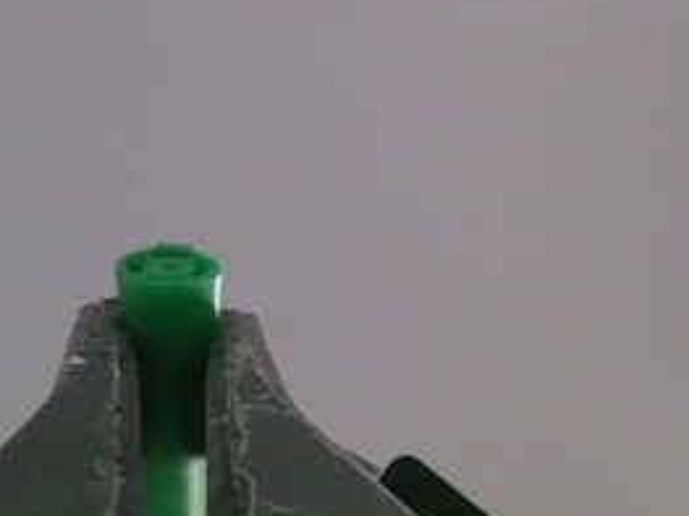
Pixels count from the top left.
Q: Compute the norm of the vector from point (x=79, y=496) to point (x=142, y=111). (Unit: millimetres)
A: 879
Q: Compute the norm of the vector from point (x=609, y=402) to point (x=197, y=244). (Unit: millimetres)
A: 361
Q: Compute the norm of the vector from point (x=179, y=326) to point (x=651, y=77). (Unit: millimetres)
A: 963
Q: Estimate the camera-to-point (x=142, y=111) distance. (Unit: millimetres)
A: 937
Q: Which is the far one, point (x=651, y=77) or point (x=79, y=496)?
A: point (x=651, y=77)
